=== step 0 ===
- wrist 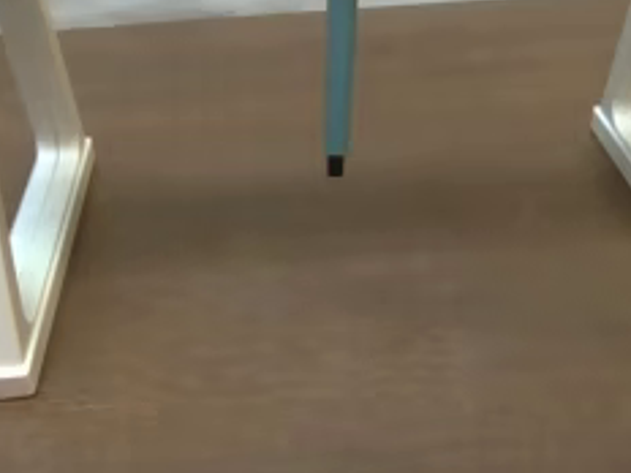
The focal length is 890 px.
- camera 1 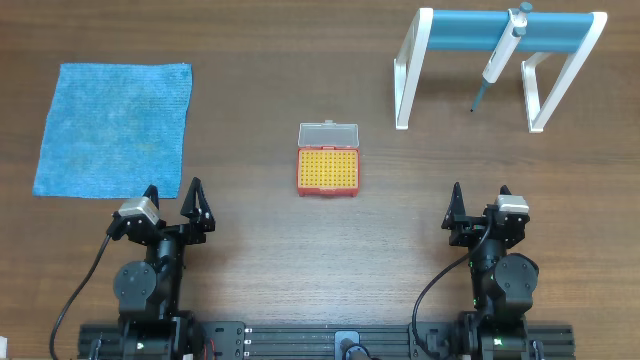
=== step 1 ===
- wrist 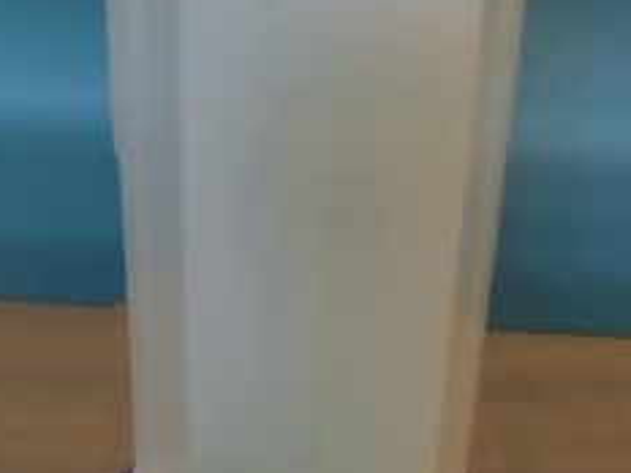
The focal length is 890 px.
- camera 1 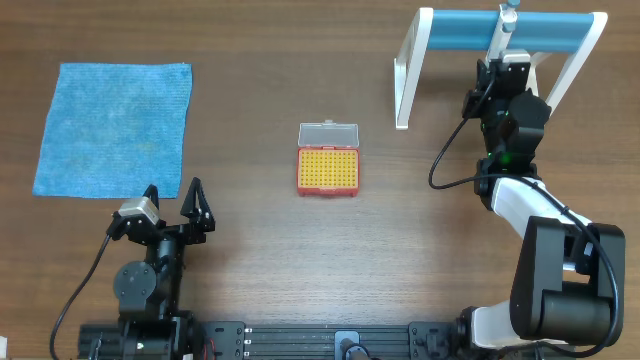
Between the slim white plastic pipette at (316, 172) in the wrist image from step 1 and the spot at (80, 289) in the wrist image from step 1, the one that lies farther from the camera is the spot at (80, 289) in the wrist image from step 1.
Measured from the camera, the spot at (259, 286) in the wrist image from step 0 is 369 millimeters away.
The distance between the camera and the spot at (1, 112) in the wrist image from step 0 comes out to 501 millimeters.
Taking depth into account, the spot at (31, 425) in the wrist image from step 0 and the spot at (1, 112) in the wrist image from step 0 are 247 millimeters apart.
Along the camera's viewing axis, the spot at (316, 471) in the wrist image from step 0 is 293 millimeters out.
